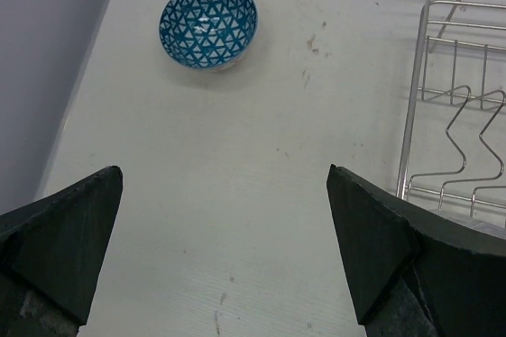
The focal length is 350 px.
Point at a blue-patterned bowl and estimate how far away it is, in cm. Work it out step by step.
Pixel: (209, 20)
Edges: (160, 24), (256, 24)
Apparent size = 256 - 160 = 96 px
Physical size: about 11.5 cm
Distance from the camera = focal length * physical size / apparent size = 350 * 11.5 / 96 = 41.9 cm
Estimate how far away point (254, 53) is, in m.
0.447
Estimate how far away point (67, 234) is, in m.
0.102
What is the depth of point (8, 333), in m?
0.077
